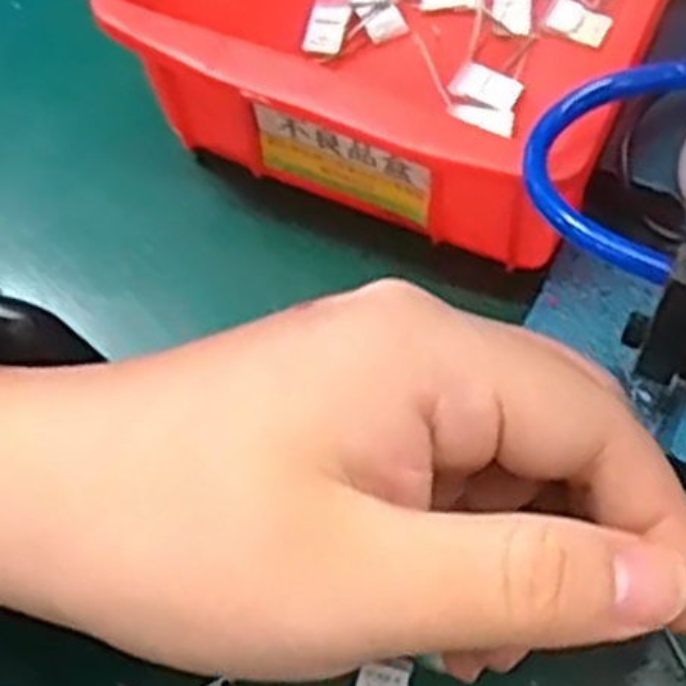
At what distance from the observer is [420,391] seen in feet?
0.62

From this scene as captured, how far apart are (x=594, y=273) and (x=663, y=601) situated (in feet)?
0.40

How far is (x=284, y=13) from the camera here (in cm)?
35.8

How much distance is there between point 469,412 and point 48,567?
0.08m

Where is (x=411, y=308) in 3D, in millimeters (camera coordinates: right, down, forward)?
(13, -6, 198)

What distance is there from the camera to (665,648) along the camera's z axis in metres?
0.27

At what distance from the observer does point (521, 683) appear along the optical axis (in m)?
0.26

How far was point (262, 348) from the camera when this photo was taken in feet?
0.67

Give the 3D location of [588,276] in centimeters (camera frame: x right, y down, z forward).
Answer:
(6.7, -1.8, 29.4)

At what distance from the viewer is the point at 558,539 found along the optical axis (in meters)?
0.19

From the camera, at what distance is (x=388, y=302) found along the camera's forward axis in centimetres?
19.9

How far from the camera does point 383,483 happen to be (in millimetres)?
193

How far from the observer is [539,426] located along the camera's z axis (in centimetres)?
19.6

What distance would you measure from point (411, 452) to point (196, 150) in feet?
0.57

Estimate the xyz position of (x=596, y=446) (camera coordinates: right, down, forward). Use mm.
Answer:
(47, 19, 200)
